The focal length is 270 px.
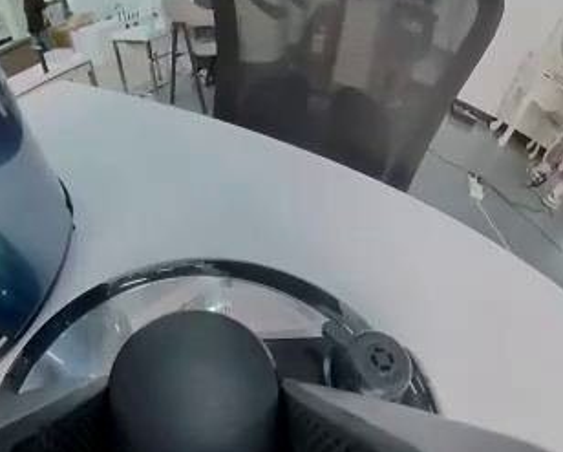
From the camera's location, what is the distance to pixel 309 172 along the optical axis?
11.40 inches

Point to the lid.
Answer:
(152,306)

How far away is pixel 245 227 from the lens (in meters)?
0.23

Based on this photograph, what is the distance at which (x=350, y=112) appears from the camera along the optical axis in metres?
0.53

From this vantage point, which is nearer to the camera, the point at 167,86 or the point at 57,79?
the point at 57,79

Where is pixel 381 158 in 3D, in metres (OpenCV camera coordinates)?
(0.195, -0.130, 0.549)

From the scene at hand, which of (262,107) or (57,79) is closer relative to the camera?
(262,107)

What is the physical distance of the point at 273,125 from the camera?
58.1 cm

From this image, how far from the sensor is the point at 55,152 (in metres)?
0.28

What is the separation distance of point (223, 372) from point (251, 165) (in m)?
0.24

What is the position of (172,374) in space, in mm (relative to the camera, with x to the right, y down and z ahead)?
(-29, 42, 68)

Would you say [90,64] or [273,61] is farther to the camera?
[90,64]

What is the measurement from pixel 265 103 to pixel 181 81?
7.494 feet

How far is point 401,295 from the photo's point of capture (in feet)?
0.68

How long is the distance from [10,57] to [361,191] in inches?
207.32

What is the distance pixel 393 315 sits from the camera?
0.20 metres

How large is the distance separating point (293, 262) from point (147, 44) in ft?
8.13

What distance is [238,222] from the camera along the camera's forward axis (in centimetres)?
23.3
